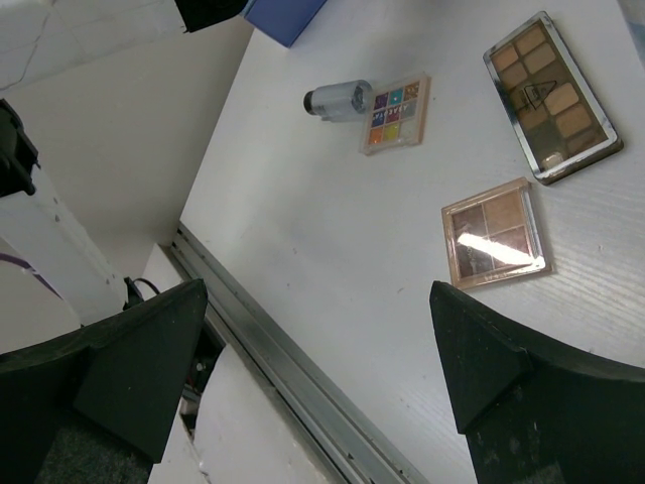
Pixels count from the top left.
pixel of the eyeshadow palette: column 550, row 97
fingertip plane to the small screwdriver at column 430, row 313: No small screwdriver in this image
